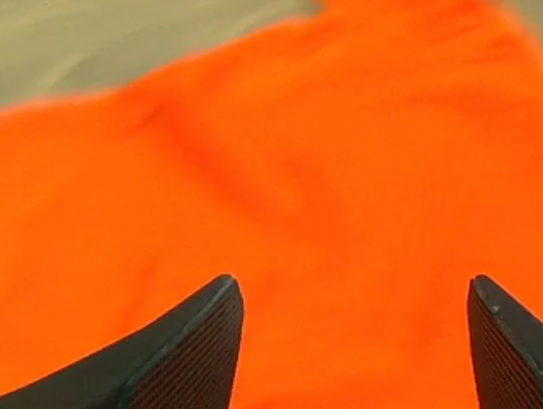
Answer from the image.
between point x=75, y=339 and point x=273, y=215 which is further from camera point x=273, y=215
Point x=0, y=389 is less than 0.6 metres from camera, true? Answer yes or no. yes
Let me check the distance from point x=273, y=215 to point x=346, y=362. approximately 0.091 metres
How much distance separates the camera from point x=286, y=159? approximately 0.392 metres
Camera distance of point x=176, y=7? approximately 0.399 metres
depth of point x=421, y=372 approximately 0.376 metres
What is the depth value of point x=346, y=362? approximately 0.364 metres
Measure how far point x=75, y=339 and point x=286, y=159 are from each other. approximately 0.149 metres
